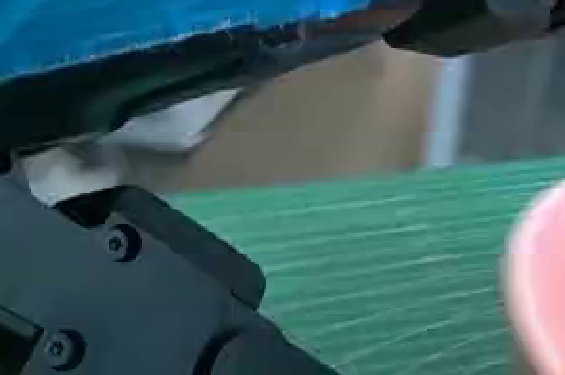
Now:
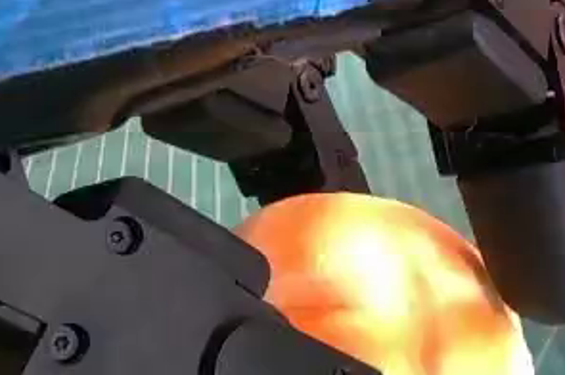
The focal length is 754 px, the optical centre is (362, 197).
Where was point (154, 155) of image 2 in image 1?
hidden
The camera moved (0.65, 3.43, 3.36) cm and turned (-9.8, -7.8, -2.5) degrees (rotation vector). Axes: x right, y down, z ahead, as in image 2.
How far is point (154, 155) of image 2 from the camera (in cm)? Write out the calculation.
Match in image 1: hidden, so can't triangulate
Depth ≈ 30.8 cm
